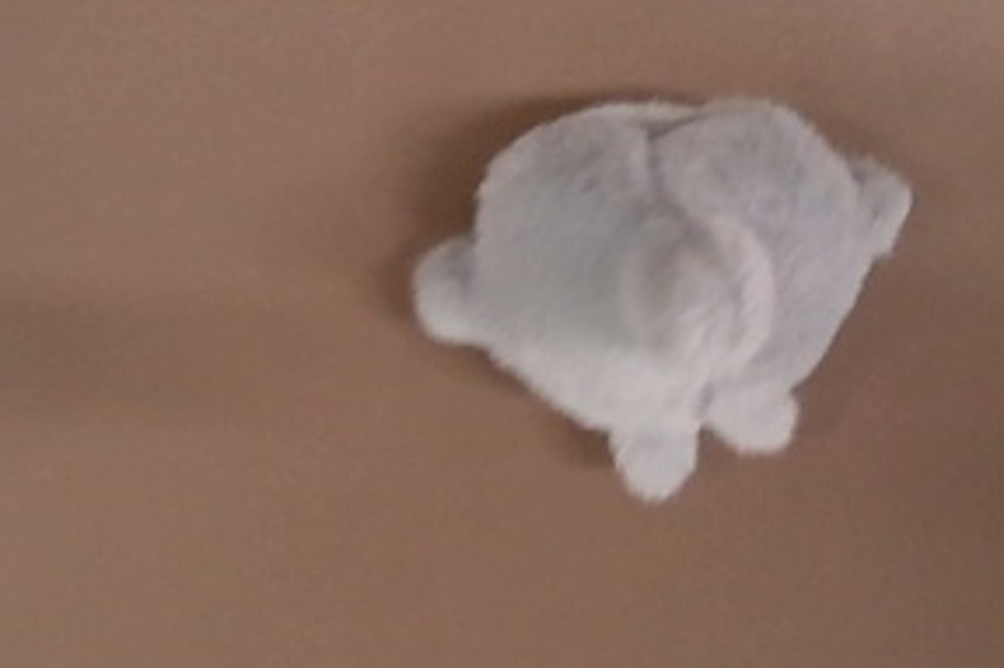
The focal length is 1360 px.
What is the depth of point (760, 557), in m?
0.40
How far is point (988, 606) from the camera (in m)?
0.41
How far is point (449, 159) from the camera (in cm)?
34.3
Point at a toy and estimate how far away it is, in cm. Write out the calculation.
Location: (666, 264)
Opposite edges: (507, 147), (813, 369)
Size in the image = sqrt((813 - 507)^2 + (369 - 147)^2) = 378 px
Physical size: about 8.9 cm
Depth = focal length * physical size / size in the image = 1360 * 8.9 / 378 = 32.0 cm
